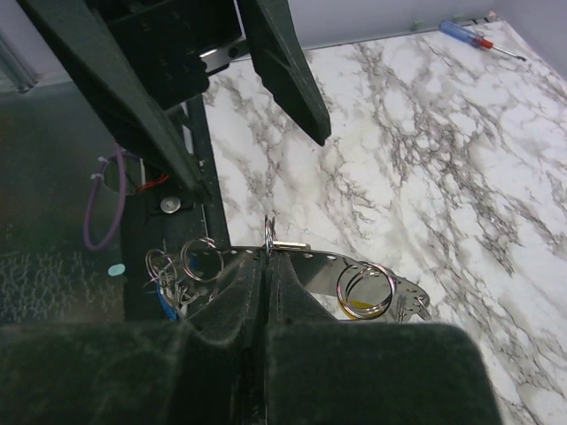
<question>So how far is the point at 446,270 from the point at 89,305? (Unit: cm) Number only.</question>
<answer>49.8</answer>
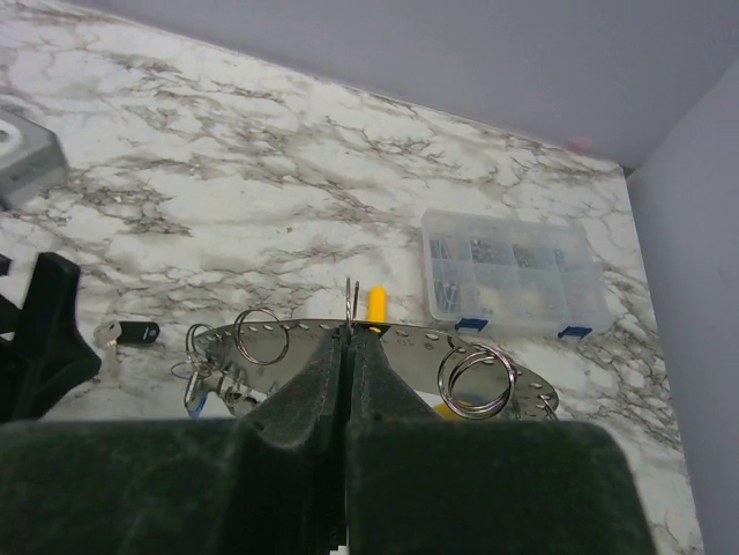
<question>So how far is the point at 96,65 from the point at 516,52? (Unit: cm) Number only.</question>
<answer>55.7</answer>
